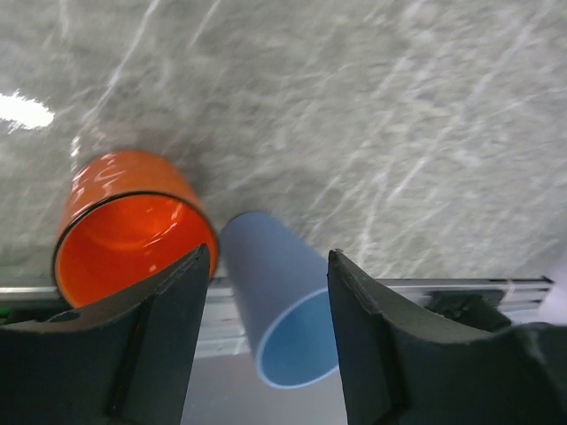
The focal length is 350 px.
In which direction and by how much should the end effector translate sideways to align with the orange mug? Tell me briefly. Looks like 106 mm to the left.
Within 40 mm, is the end effector aimed at the blue cup? No.
What's the depth to the orange mug? Tell me briefly. Approximately 260 mm.
how far in front of the tool tip is the blue cup, along the approach
Tell me briefly. 31 mm ahead.
